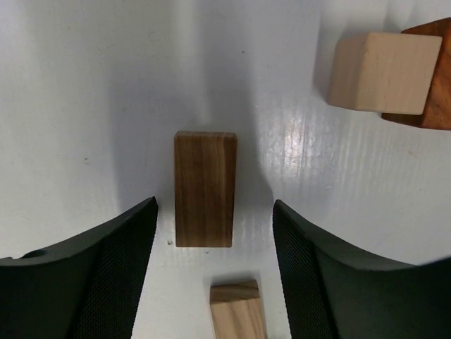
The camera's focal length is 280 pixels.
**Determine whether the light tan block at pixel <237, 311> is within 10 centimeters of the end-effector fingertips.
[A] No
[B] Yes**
B

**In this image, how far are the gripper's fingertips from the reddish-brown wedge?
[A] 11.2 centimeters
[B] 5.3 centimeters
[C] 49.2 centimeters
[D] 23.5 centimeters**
A

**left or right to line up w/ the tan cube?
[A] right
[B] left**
A

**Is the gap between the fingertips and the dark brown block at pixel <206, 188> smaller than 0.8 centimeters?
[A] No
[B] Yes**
A

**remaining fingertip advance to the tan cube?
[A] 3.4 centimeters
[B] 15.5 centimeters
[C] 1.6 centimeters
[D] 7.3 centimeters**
C

